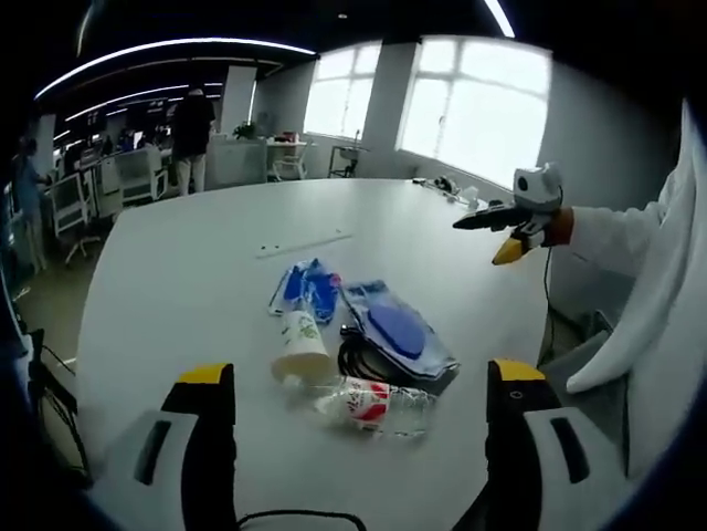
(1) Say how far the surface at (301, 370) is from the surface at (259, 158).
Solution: 5 feet
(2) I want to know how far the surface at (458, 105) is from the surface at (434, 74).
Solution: 2 feet
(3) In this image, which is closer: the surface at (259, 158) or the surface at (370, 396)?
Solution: the surface at (370, 396)
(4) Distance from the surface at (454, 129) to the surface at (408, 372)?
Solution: 9 feet
